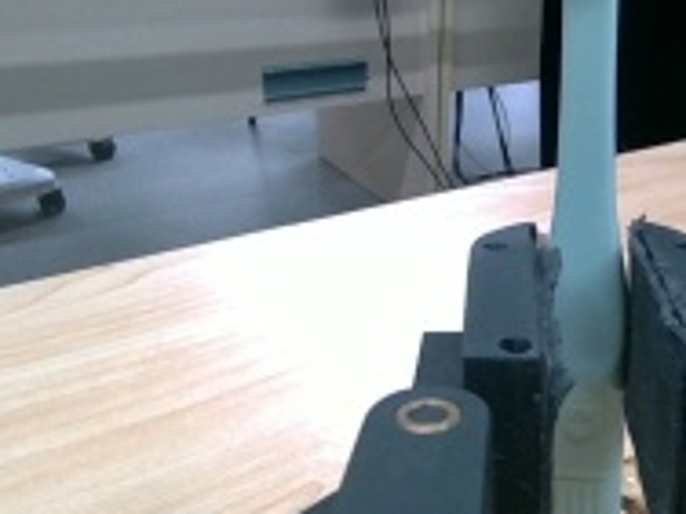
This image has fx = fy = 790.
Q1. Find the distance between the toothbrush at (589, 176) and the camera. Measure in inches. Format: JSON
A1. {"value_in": 3.7}

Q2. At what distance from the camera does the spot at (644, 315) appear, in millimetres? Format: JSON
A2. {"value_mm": 87}

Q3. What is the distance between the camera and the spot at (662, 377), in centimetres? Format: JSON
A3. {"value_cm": 8.0}

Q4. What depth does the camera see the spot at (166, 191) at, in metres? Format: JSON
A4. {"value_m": 2.058}

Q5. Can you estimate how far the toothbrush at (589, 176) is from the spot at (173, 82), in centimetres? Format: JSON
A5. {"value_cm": 142.1}

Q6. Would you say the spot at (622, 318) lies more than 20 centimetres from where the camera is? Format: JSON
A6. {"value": false}

